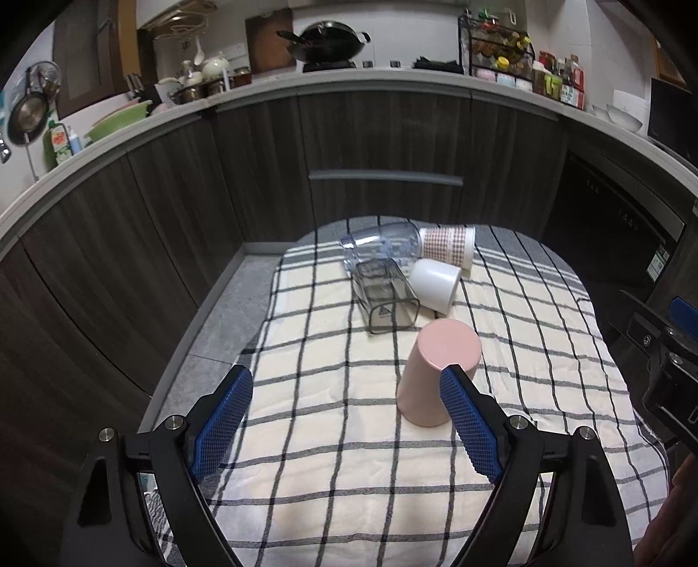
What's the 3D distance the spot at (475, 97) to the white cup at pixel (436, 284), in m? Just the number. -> 0.787
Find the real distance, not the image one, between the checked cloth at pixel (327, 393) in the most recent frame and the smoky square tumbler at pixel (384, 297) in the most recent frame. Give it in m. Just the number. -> 0.168
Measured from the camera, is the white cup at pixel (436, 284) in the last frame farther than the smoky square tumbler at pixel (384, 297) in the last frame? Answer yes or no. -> no
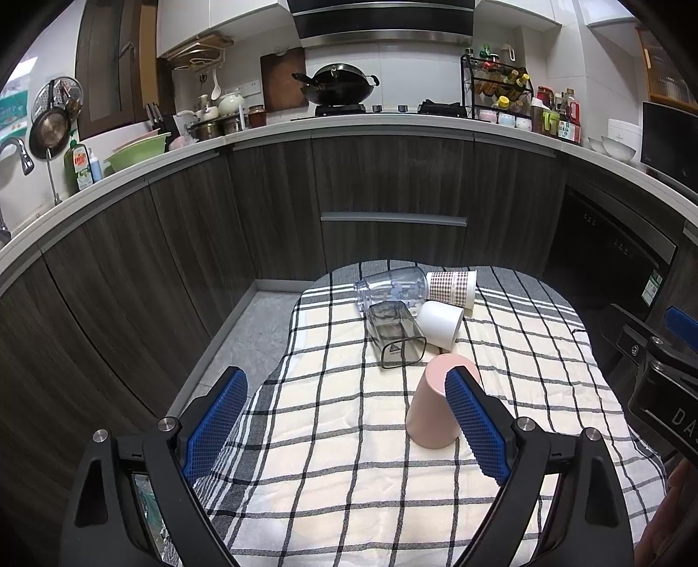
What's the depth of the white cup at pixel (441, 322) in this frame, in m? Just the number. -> 0.377
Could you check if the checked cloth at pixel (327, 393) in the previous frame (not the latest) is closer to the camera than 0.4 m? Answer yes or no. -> yes
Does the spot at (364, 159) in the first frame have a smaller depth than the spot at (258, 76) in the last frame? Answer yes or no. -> yes
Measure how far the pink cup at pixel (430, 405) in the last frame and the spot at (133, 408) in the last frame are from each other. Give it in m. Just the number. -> 0.832
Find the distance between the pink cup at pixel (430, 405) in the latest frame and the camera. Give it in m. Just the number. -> 0.242
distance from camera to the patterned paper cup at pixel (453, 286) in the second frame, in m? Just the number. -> 0.451
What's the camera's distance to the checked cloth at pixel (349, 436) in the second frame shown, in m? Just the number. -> 0.303
